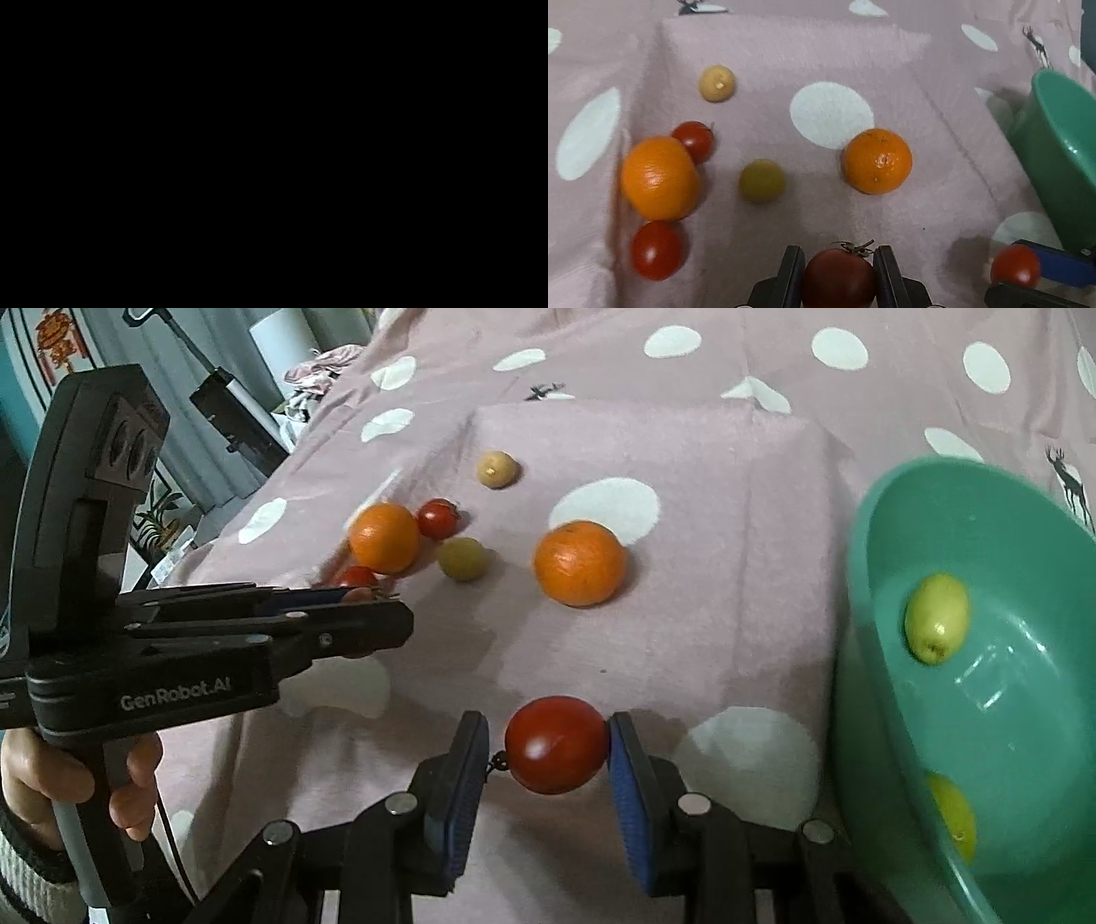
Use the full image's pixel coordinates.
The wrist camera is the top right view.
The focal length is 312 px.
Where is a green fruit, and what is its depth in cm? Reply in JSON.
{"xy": [761, 181], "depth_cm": 17.1}
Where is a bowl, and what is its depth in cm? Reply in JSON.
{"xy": [1090, 153], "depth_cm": 29.0}
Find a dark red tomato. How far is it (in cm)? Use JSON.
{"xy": [838, 291], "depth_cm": 10.2}
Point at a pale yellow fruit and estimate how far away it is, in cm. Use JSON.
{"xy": [717, 83], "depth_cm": 20.5}
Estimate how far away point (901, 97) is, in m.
0.266
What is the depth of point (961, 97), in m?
0.259
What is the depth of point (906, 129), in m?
0.247
